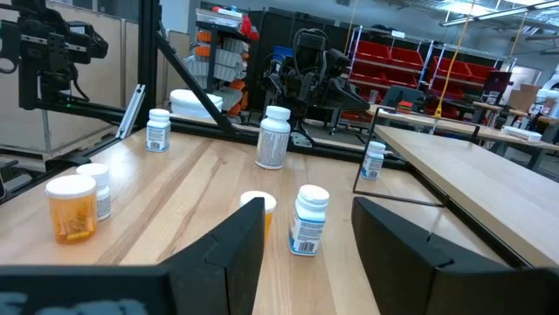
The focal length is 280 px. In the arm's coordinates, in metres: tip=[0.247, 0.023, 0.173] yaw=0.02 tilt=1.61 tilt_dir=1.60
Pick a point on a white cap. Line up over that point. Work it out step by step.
White cap: pixel (71, 186)
Spot straight below the gripper: below the image
Gap right in the image ≈ -0.222 m
Gap up in the image ≈ 0.176 m
Image right, in the arm's axes = (cos(yaw), sin(yaw)) = (cos(0.02), sin(0.02)) = (1.000, 0.020)
Image up, in the arm's axes = (-sin(yaw), cos(yaw)) = (-0.020, 1.000)
Move = gap right × image right + gap up × image up = -0.222 × (1.000, 0.020) + 0.176 × (-0.020, 1.000) = (-0.226, 0.172) m
New position = tip + move = (0.247, 0.023) + (-0.226, 0.172) = (0.021, 0.195) m
Length of the move = √((-0.226)² + 0.172²) = 0.284 m
Lined up before the move (within 0.02 m)? 0.284 ≥ 0.02, so no
